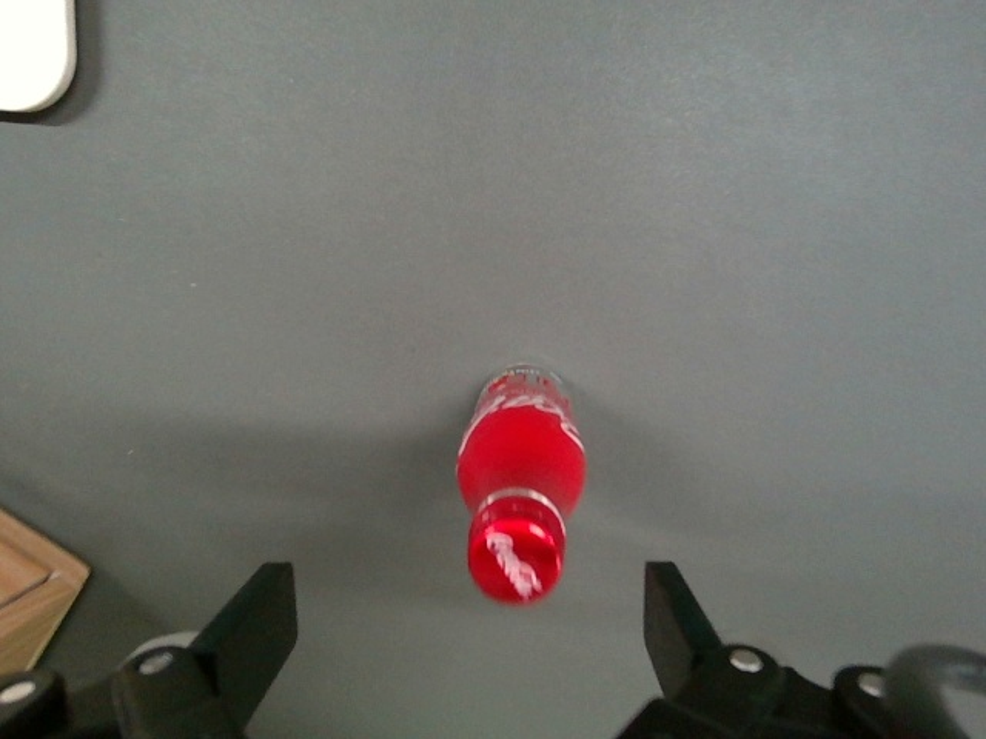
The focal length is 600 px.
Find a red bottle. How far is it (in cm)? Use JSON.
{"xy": [521, 453], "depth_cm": 20.6}
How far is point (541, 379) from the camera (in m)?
0.321
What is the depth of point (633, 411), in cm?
33.8
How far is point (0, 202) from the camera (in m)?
0.330
